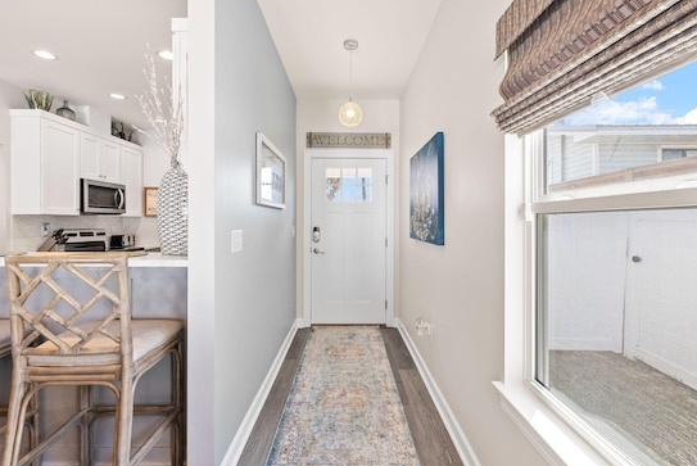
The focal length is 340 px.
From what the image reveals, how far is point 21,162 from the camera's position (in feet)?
10.9

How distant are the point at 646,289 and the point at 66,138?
191 inches

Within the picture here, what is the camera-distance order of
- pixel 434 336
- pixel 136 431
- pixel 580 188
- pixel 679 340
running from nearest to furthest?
pixel 679 340
pixel 580 188
pixel 136 431
pixel 434 336

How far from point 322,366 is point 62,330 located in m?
1.79

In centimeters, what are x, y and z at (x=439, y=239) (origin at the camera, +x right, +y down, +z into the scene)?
(58, 4, 218)

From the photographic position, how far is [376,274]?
12.9 ft

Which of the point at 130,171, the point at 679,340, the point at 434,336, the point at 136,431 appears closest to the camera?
the point at 679,340

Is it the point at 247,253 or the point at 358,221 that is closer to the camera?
the point at 247,253

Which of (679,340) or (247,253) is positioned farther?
(247,253)

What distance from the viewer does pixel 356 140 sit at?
387 cm

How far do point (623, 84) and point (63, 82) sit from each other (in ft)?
15.0

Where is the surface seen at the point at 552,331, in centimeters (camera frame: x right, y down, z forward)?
(72, 35, 121)

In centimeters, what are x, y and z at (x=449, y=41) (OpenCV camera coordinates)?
(61, -115, 200)

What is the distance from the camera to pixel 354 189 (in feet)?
12.8

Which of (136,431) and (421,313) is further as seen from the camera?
(421,313)

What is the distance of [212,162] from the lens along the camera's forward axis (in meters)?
1.46

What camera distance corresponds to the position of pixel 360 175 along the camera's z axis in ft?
12.8

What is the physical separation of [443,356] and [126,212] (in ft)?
15.0

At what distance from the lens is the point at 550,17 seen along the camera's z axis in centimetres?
102

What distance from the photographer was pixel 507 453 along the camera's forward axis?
1313mm

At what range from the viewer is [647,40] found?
27.5 inches

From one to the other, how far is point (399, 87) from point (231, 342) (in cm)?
296

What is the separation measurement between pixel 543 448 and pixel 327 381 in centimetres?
176
